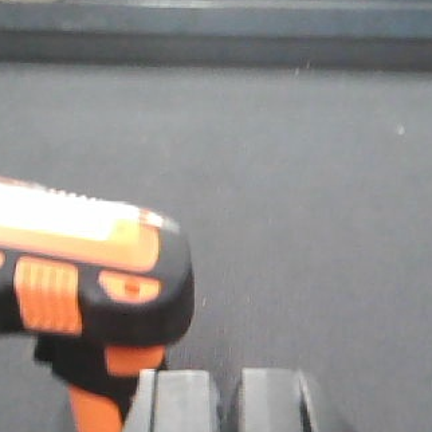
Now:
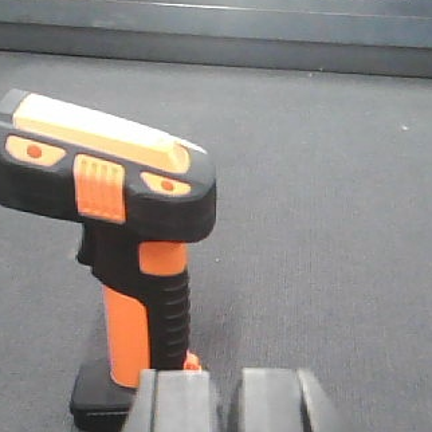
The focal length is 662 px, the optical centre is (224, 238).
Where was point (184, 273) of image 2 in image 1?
[161, 366]
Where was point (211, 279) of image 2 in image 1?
[198, 327]
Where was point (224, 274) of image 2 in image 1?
[213, 319]
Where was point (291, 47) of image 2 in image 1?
[275, 44]
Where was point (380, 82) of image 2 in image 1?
[371, 78]
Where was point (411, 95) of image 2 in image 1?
[405, 92]
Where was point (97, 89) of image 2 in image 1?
[69, 99]
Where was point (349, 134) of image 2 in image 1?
[341, 141]
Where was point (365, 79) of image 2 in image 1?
[355, 75]
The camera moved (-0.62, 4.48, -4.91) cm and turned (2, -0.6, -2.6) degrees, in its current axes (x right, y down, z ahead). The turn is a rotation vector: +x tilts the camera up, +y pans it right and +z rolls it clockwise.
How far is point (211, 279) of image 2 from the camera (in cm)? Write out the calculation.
Match in image 1: (198, 327)
Lens distortion: small
Without the rotation = (198, 327) rotated by (-2, 0.6, 2.6) degrees = (200, 349)
Shift in y = 349 - 279 = 70 px
Pixels from centre = 349 - 238 = 111 px
Depth = (focal length * move down - pixels from centre * move ahead) / shift = (662 * 4.48 - 111 * (-4.91)) / 70 = (2965.76 - (-545.01)) / 70 = 3510.77 / 70 = 50.2 cm
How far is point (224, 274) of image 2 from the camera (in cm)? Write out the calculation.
Match in image 1: (213, 319)
Lens distortion: small
Without the rotation = (213, 319) rotated by (-2, 0.6, 2.6) degrees = (216, 342)
Shift in y = 342 - 274 = 68 px
Pixels from centre = 342 - 238 = 104 px
Depth = (focal length * move down - pixels from centre * move ahead) / shift = (662 * 4.48 - 104 * (-4.91)) / 68 = (2965.76 - (-510.64)) / 68 = 3476.4 / 68 = 51.1 cm
